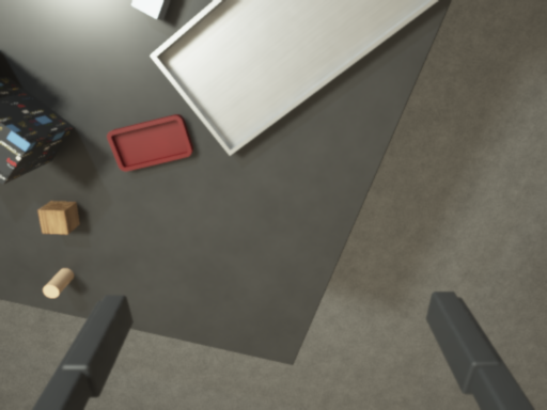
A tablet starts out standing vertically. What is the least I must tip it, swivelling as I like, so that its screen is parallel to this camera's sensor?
68 deg
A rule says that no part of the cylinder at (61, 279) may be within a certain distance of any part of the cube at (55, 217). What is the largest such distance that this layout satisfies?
0.065 m
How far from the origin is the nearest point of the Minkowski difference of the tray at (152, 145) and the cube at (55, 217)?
0.078 m
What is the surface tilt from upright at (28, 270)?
90 deg
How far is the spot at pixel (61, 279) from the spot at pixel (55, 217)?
0.089 m
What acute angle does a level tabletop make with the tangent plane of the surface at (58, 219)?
0 deg
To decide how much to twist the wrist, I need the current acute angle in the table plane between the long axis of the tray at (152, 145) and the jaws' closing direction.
12 deg
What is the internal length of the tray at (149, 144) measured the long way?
0.077 m
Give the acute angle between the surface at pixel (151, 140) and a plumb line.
90 deg
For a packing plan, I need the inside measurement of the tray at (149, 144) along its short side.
0.038 m
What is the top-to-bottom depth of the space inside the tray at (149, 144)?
0.008 m
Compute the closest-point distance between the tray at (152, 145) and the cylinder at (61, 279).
0.166 m
